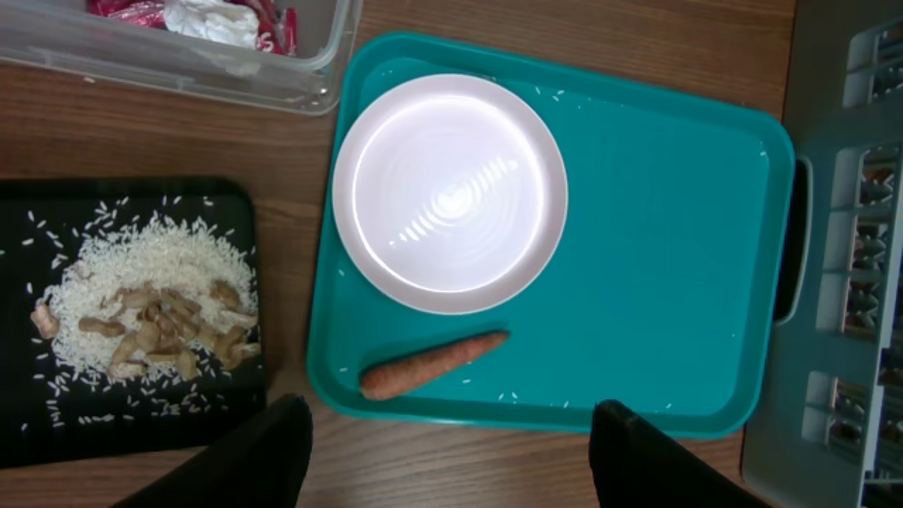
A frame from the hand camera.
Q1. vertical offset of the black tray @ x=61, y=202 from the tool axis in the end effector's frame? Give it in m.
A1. Move the gripper 0.036 metres down.

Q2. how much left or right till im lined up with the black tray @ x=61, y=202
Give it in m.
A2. Looks like 0.278 metres left.

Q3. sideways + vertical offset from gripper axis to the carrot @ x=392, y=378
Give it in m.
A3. You'd move 0.046 metres left and 0.171 metres down.

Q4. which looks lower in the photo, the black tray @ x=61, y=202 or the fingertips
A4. In the photo, the fingertips appear lower than the black tray @ x=61, y=202.

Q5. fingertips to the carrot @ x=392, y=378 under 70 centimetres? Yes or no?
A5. Yes.

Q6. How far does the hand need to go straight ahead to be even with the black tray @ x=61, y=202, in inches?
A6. Around 9.2 inches to go.

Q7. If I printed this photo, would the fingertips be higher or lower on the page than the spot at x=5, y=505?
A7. The fingertips are higher in the photo.

